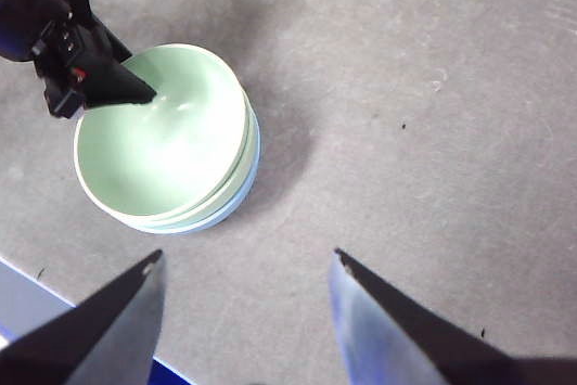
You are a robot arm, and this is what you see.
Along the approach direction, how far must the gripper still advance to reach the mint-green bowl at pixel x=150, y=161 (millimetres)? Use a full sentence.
The axial distance from the jaws to the mint-green bowl at pixel x=150, y=161 is 265mm.
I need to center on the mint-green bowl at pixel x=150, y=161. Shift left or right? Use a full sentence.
In this image, the mint-green bowl at pixel x=150, y=161 sits on the gripper's left.
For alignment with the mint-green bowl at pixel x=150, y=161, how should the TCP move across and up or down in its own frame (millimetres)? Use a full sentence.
To line the gripper up with the mint-green bowl at pixel x=150, y=161 in its own frame, it should move 82mm to the left and 69mm down.
